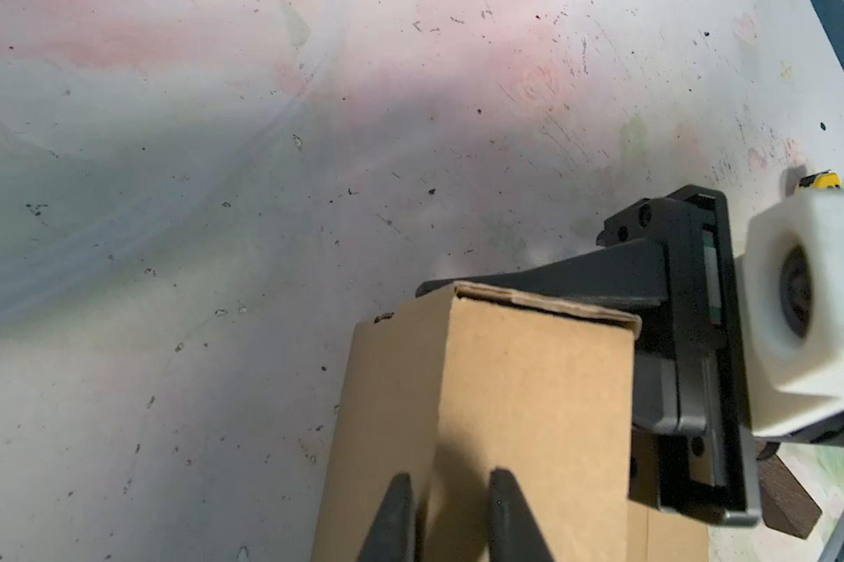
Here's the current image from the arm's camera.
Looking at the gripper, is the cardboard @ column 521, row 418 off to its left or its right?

right

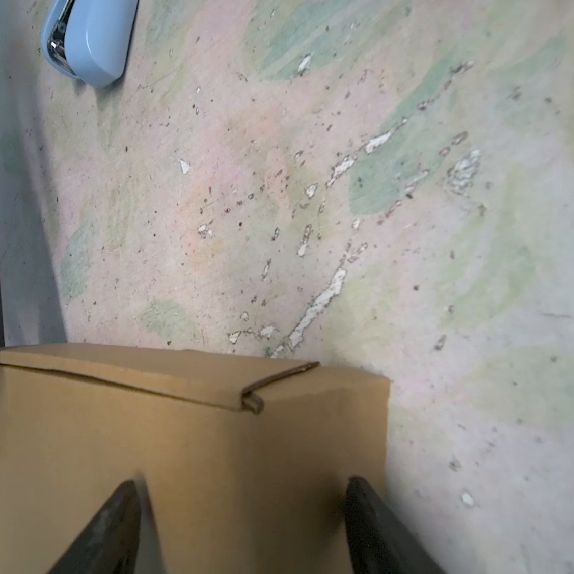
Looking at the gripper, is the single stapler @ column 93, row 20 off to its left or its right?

left

